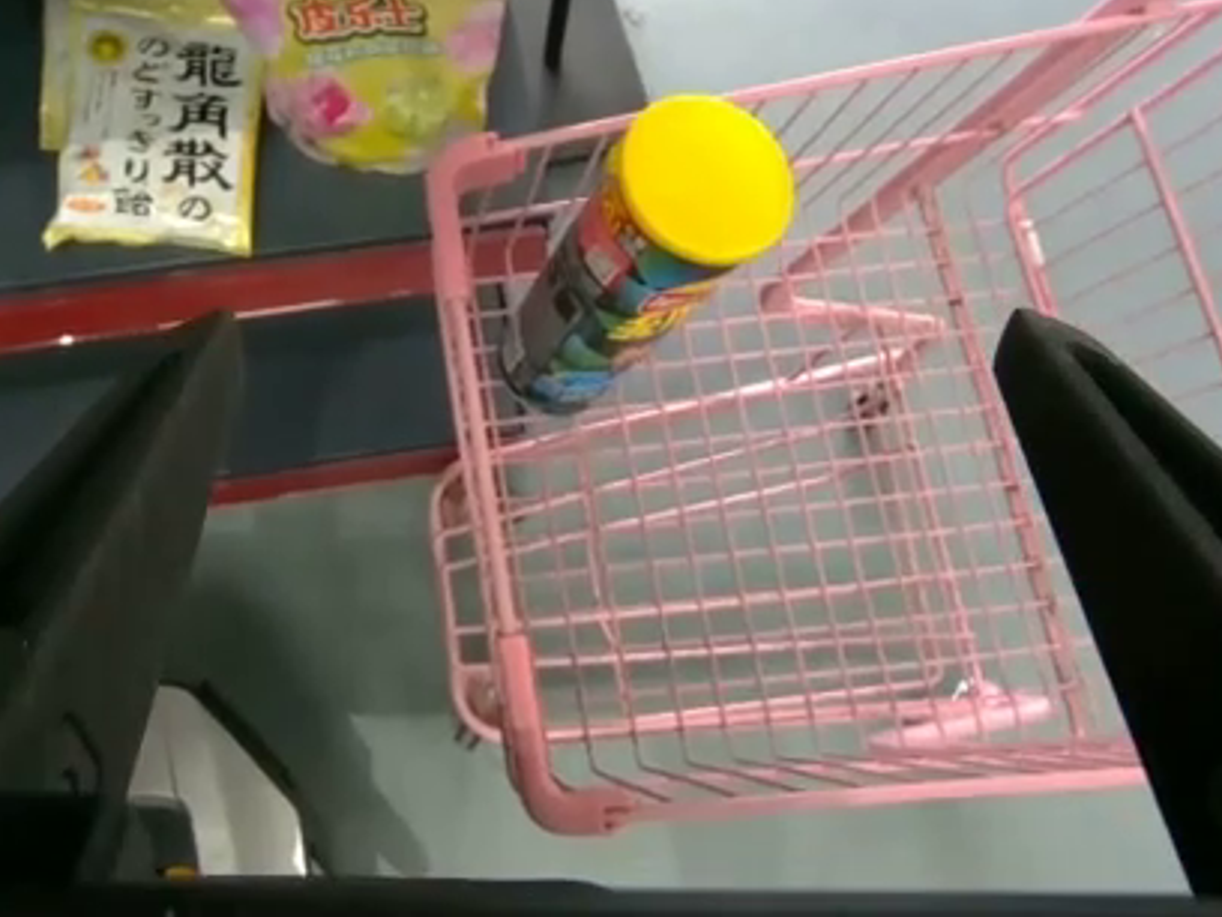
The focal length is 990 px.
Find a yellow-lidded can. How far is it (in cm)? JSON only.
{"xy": [693, 202], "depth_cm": 34.1}
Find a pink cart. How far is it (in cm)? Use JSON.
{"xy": [765, 615], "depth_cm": 110.0}
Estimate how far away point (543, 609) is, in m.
1.078
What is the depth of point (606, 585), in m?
1.084
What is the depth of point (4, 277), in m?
0.633
